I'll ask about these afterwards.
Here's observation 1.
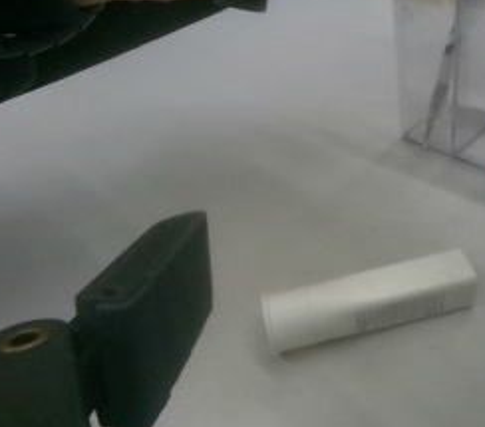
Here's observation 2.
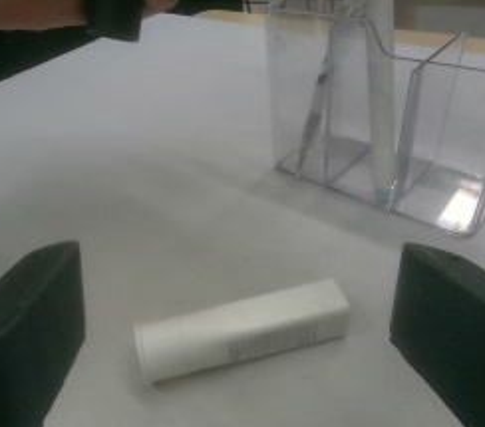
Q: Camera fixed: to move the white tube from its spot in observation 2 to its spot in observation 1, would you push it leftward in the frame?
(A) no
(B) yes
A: (A) no
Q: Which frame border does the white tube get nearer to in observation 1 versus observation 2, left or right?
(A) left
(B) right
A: (B) right
